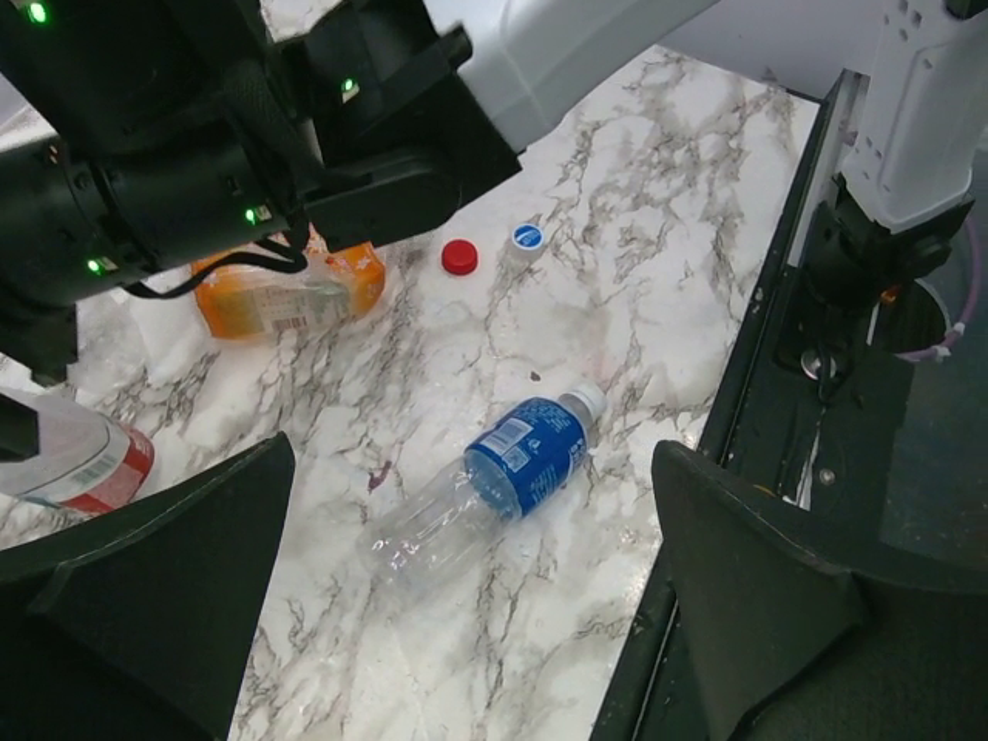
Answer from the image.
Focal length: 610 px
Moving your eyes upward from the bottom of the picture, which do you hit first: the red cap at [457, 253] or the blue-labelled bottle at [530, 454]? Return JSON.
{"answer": "the blue-labelled bottle"}
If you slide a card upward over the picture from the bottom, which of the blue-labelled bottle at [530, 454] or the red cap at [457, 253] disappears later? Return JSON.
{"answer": "the red cap"}
